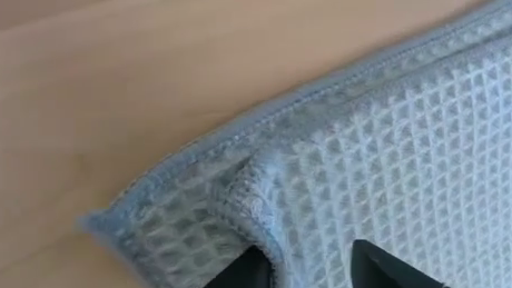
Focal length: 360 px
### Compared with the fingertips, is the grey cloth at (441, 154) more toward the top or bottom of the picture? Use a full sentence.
The grey cloth at (441, 154) is closer to the top edge than the fingertips.

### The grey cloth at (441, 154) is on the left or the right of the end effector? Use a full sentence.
The lateral correction needed for the grey cloth at (441, 154) is to the right.

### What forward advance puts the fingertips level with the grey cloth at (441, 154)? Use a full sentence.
Looking down the gripper's axis, the fingertips are behind the grey cloth at (441, 154) by 3.4 cm.

